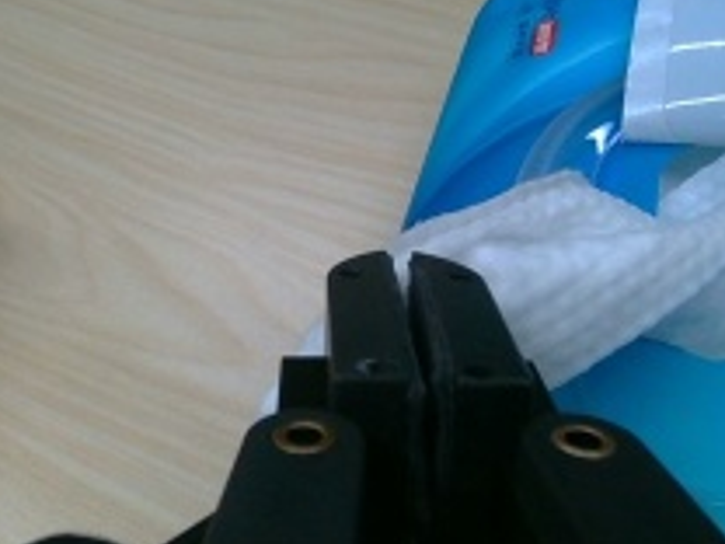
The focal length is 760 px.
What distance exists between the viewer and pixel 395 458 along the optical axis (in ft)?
0.254

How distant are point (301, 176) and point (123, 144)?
71 mm

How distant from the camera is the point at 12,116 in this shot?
0.291m

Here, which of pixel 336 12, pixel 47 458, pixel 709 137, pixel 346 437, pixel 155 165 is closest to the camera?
pixel 346 437

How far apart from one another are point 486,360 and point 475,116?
0.111 m

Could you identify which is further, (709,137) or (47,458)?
(47,458)

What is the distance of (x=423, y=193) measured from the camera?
0.576ft

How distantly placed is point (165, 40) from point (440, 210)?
192 mm

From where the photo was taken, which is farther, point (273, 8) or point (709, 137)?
point (273, 8)

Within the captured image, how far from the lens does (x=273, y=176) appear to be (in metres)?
0.258

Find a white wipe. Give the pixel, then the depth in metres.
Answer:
[597, 259], 0.119 metres

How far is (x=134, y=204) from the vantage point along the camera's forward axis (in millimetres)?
257

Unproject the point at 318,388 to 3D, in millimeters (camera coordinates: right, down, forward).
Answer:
(-5, 13, 85)

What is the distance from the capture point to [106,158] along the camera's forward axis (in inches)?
10.69

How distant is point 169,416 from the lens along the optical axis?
208mm

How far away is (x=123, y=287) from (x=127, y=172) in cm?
5.2

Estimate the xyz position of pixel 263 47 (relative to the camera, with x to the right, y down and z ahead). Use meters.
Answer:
(-0.040, -0.090, 0.301)

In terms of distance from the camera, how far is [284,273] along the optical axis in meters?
0.233
